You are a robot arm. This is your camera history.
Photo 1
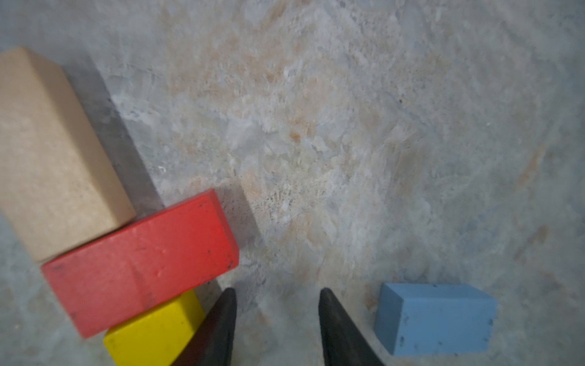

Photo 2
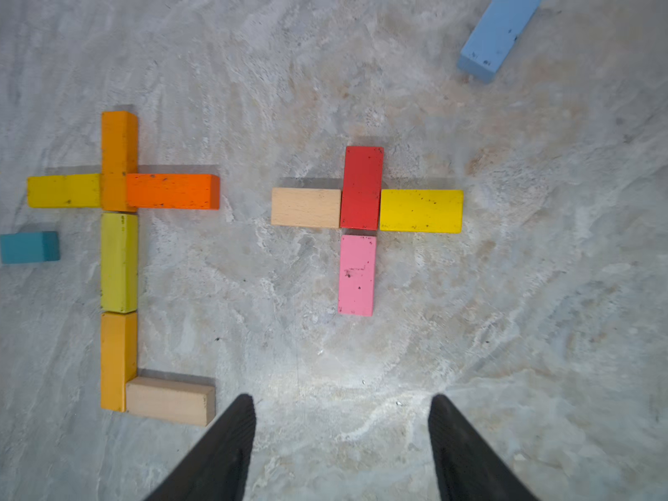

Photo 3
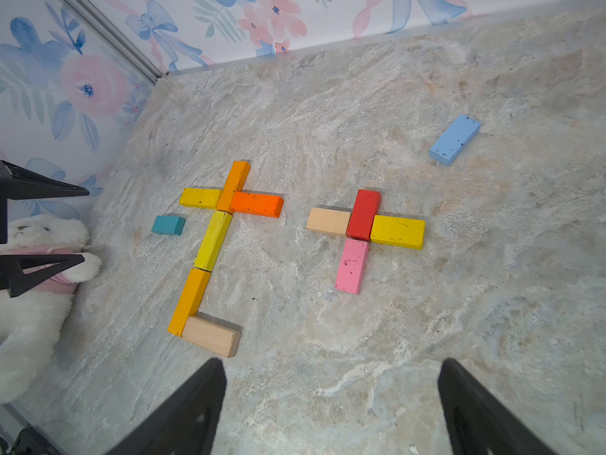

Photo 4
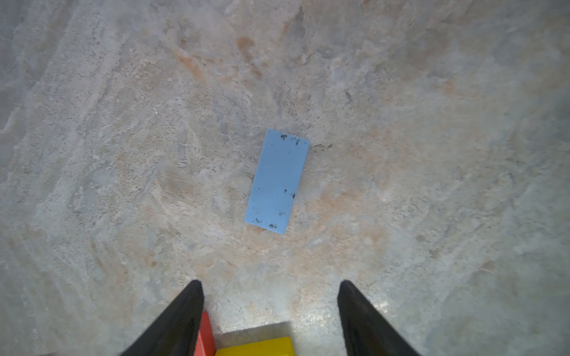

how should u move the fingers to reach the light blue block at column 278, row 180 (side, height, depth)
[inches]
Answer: 0.1 right, 1.1 up and 2.2 forward
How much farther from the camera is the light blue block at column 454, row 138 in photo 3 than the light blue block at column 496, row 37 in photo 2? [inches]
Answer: 4.9
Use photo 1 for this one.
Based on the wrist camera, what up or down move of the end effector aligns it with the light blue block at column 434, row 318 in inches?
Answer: 0.7 down
